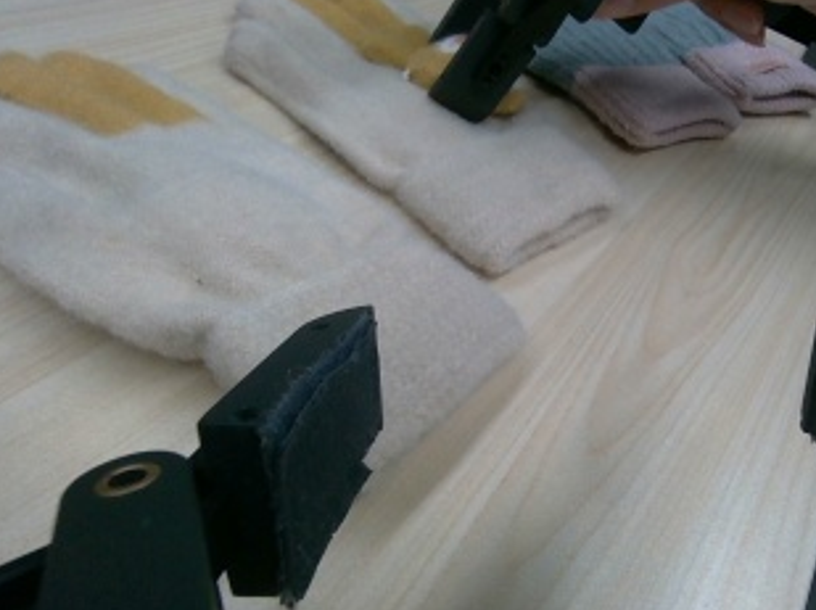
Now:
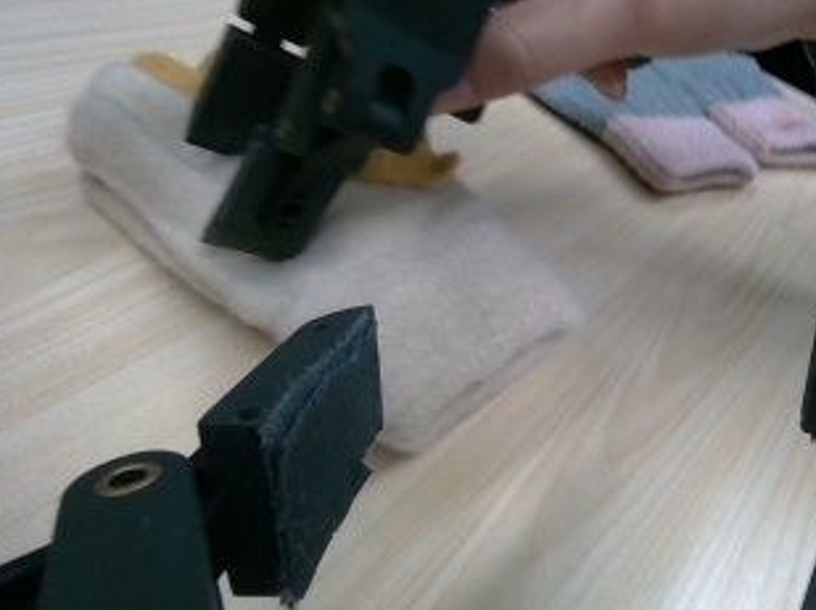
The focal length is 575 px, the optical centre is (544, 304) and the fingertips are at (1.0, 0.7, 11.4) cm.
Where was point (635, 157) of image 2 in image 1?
[607, 111]
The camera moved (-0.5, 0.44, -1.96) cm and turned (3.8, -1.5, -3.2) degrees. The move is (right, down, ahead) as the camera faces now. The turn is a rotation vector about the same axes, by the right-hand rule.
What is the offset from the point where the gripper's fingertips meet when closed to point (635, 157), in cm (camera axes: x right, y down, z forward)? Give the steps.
In image 1: (607, 111)
Lens distortion: small
Without the rotation = (607, 111) rotated by (-3.8, 1.5, 3.2) degrees = (630, 156)
Parallax in x = 630 − 635 = -5 px, too small to triangulate
Depth ≈ 28.8 cm
Right of the camera = (x − centre x) × depth ÷ focal length = (635 − 544) × 28.8 ÷ 575 = 4.6 cm
Down from the camera = (y − centre y) × depth ÷ focal length = (157 − 304) × 28.8 ÷ 575 = -7.4 cm
From the fingertips = (right, down, depth) − fingertips = (4.6, -7.4, 28.8) − (1.0, 0.7, 11.4) = (3.6, -8.1, 17.4) cm
If I closed now, would that point be between the fingertips? no
